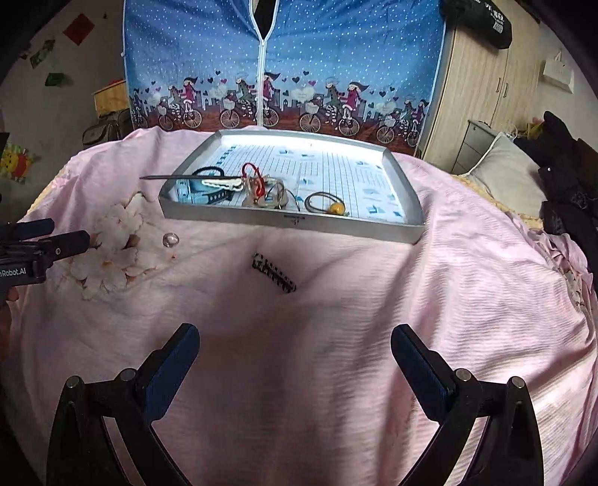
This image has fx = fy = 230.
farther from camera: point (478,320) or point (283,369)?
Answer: point (478,320)
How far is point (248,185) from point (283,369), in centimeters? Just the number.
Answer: 20.5
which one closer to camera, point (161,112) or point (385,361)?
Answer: point (385,361)
